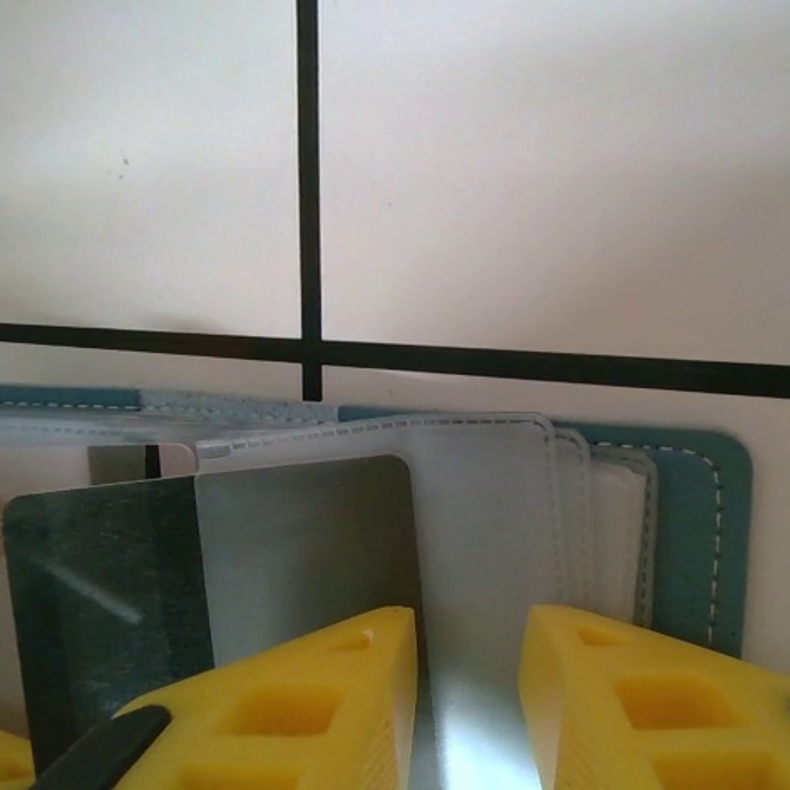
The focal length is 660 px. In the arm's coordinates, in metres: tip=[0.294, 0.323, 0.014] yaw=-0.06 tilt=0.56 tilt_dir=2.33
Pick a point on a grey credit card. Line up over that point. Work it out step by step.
Grey credit card: pixel (149, 584)
Where the gripper would land: (477, 639)
Offset right in the picture ≈ -0.043 m
Offset up in the picture ≈ 0.008 m
Picture right, in the arm's axes = (cos(yaw), sin(yaw)) = (cos(-0.06), sin(-0.06)) = (0.998, -0.060)
Picture up, in the arm's axes = (-sin(yaw), cos(yaw)) = (0.060, 0.998)
Move = offset right * picture right + offset up * picture up = -0.043 * (0.998, -0.060) + 0.008 * (0.060, 0.998) = (-0.042, 0.011) m
New position = tip + move = (0.294, 0.323) + (-0.042, 0.011) = (0.252, 0.334) m
Distance to move = sqrt((-0.042)^2 + 0.011^2) = 0.043 m
Lined up before moving (within 0.02 m)? 0.043 >= 0.02, so no
